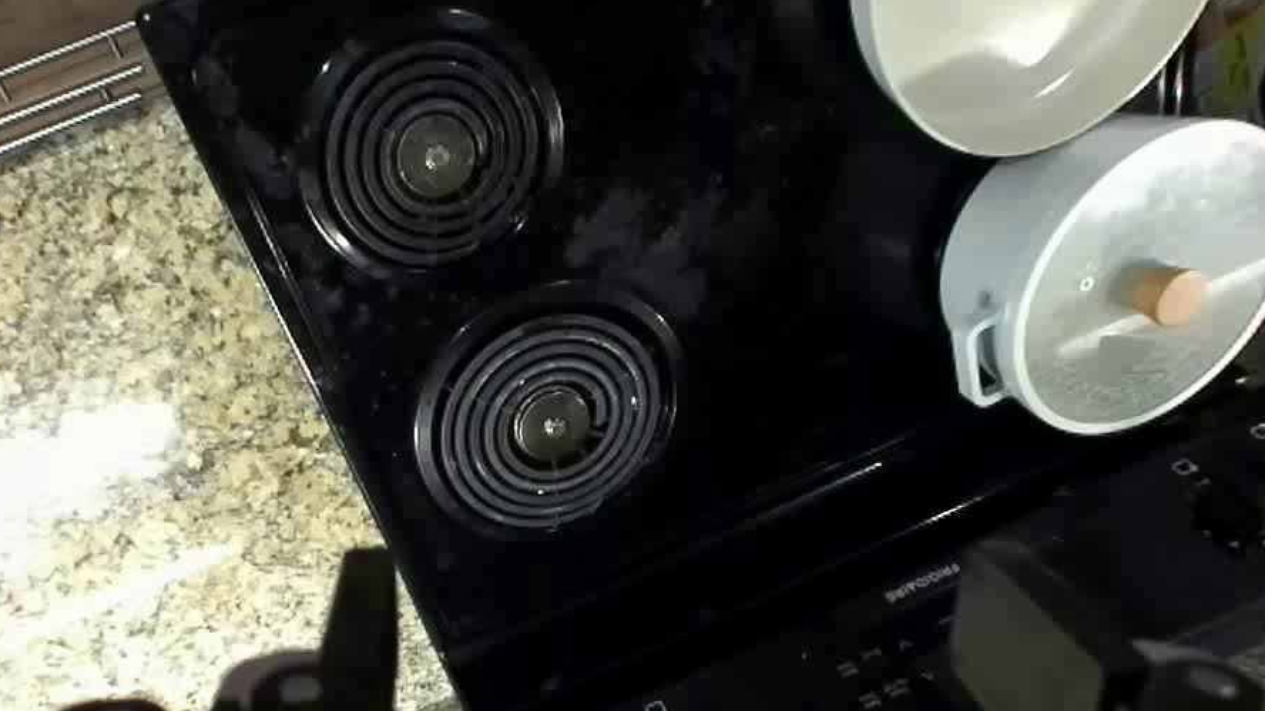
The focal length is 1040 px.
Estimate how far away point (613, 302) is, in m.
0.81
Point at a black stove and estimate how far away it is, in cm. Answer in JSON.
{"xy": [754, 285], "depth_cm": 84.2}
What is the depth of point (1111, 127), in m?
0.79
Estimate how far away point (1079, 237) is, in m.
0.78
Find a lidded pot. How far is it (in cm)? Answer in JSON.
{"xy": [1124, 334], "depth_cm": 83.4}
